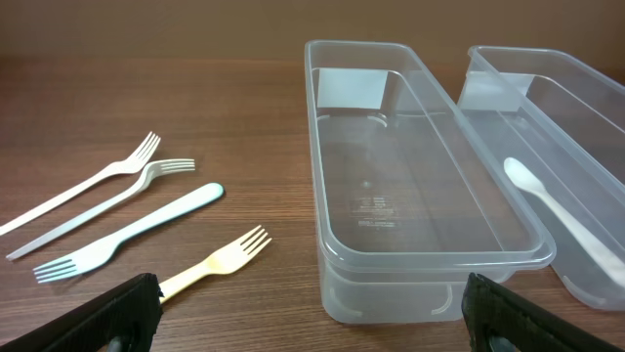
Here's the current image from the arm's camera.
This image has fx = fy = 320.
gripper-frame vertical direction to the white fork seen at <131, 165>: down
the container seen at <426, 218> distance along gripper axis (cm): 19.3
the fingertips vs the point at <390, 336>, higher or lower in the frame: higher
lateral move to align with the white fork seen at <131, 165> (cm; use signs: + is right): -19.7
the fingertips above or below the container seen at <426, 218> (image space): below
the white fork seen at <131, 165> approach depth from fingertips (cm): 23.9
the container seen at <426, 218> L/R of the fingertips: right
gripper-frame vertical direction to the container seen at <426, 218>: down
